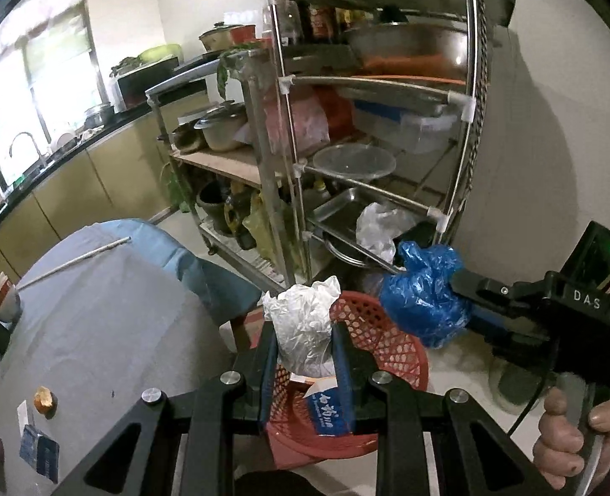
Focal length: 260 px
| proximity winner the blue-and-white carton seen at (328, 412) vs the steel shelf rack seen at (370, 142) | the blue-and-white carton |
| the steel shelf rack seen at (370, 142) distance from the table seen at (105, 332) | 698 millimeters |
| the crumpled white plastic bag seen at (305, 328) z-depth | 120 millimeters |
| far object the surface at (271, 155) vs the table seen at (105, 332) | the surface at (271, 155) |
